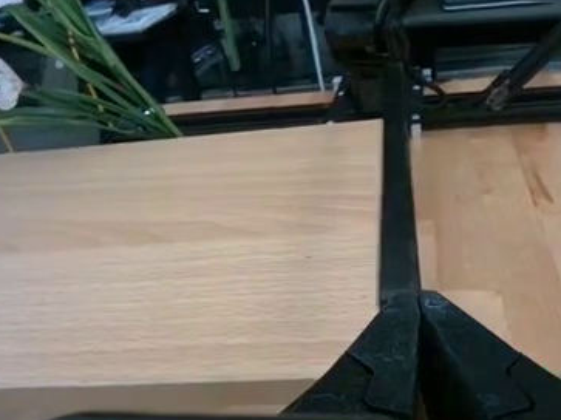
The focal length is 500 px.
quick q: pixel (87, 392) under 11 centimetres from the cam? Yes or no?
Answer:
no
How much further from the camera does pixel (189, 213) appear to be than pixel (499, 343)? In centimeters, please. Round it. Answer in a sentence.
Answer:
The difference in camera distance, pixel (189, 213) minus pixel (499, 343), is 18 centimetres.
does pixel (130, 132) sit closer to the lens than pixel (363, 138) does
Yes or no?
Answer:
no
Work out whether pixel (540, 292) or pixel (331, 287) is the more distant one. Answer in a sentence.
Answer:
Between pixel (540, 292) and pixel (331, 287), the more distant from the lens is pixel (540, 292).
